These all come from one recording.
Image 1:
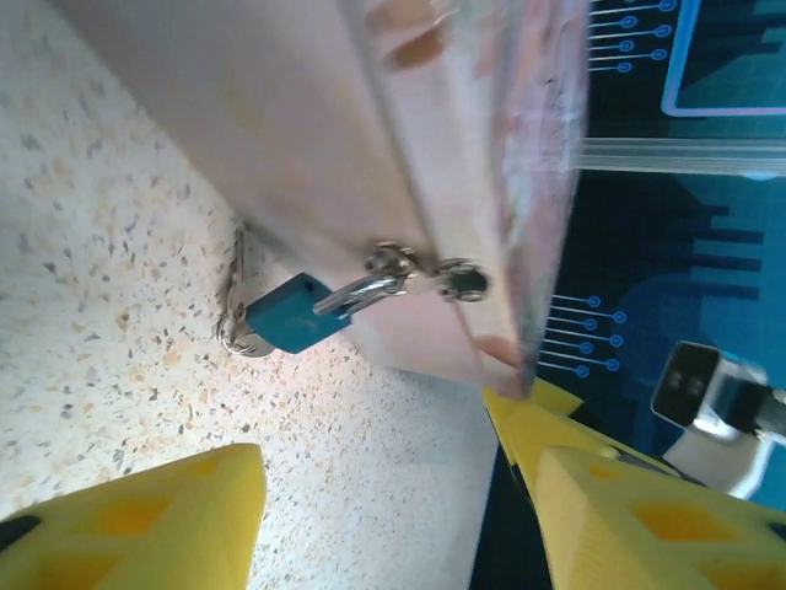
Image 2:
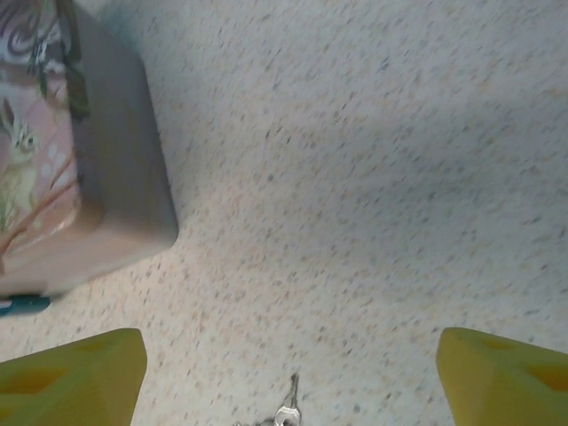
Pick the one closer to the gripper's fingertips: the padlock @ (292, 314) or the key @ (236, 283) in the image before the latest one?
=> the padlock
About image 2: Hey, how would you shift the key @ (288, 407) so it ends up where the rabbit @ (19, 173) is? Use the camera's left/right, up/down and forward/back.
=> left by 144 millimeters, up by 132 millimeters, back by 13 millimeters
